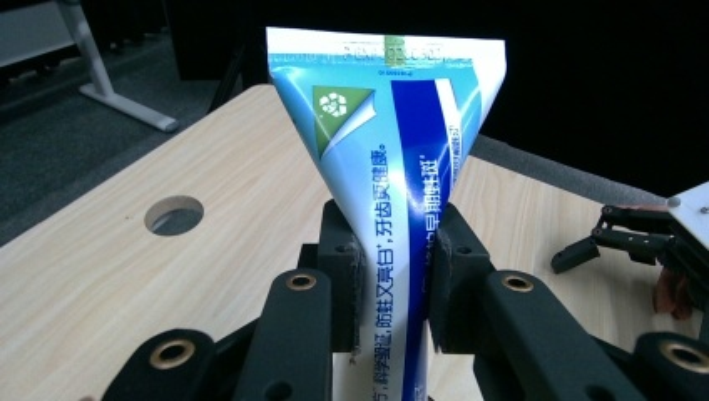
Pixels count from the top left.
What's the distance to the toothpaste tube near (393, 166) from the camera position, in cm? Format: JSON
Answer: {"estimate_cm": 8.4}
Tell me the distance from the viewpoint to pixel (82, 271). (in cm) Format: JSON
Answer: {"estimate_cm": 27.6}
Tell which is farther away: pixel (649, 259) or pixel (452, 96). Format: JSON
Answer: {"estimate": "pixel (649, 259)"}
Depth comparison between pixel (44, 106) and pixel (45, 166): which is farther? Format: JSON
Answer: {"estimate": "pixel (44, 106)"}
Is it pixel (159, 35) or pixel (641, 264) that's farther from the camera? Format: JSON
Answer: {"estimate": "pixel (159, 35)"}
